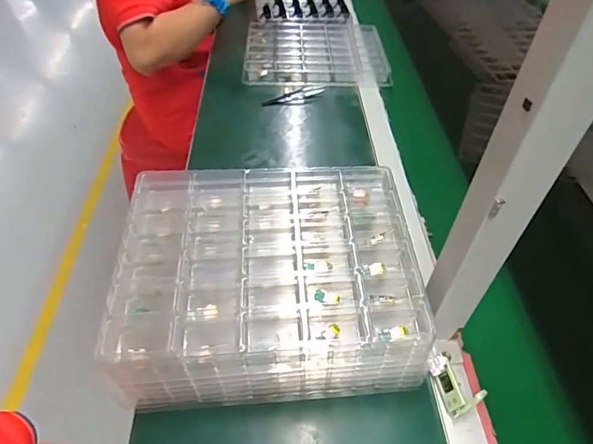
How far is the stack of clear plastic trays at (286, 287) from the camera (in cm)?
46.7
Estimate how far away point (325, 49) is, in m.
0.90
